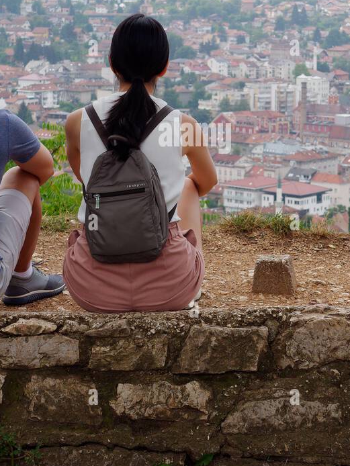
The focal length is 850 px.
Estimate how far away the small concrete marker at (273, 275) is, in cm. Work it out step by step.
Edges: (253, 275), (295, 275)
Actual size across the line of sight ≈ 17.5 cm
Size in the image = 295 − 253 = 42 px
Depth = focal length × actual size ÷ size in the image = 850 × 17.5 ÷ 42 = 354.2 cm
